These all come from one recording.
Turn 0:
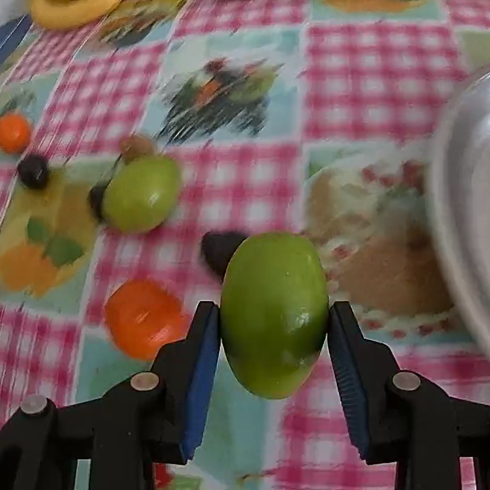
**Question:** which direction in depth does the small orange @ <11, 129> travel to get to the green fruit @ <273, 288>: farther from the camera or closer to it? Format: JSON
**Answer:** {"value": "closer"}

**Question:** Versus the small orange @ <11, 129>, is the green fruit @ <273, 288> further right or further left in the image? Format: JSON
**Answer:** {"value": "right"}

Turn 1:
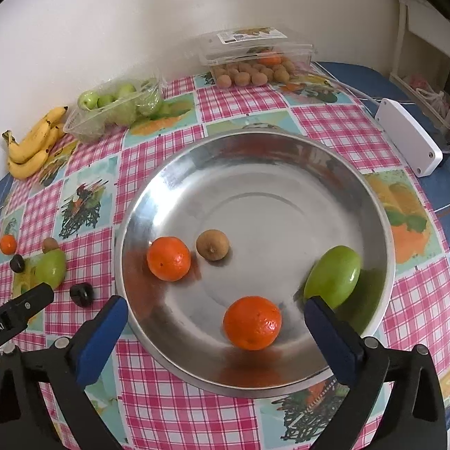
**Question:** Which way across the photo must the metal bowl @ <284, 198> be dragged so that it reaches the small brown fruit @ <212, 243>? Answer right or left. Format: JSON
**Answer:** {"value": "left"}

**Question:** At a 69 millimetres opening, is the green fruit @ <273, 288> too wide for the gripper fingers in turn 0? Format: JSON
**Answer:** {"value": false}

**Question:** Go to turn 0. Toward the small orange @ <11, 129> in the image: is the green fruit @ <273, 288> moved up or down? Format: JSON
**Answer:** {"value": "up"}

